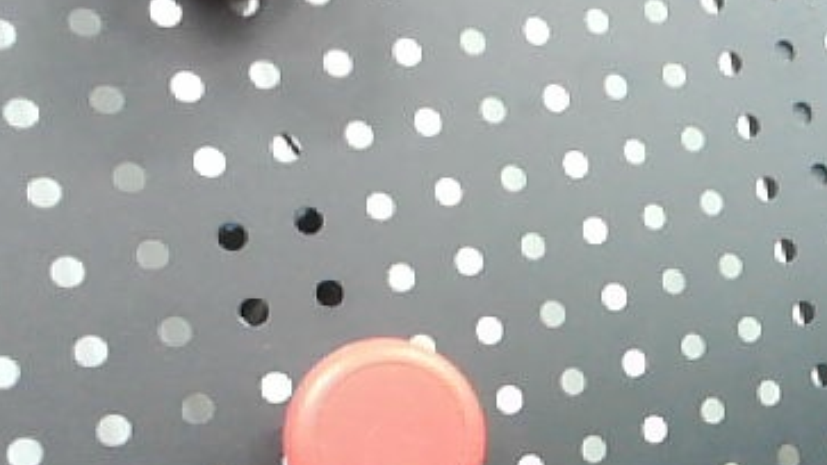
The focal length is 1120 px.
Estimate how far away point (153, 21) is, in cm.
23.2
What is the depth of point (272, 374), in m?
0.232
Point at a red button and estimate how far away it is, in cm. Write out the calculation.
Location: (386, 438)
Opposite edges: (281, 439), (486, 439)
Size in pixels = 486 − 281 = 205 px
Real size ≈ 3.9 cm
Distance = focal length × real size / size in pixels = 1120 × 3.9 / 205 = 21.3 cm
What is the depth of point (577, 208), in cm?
26.0
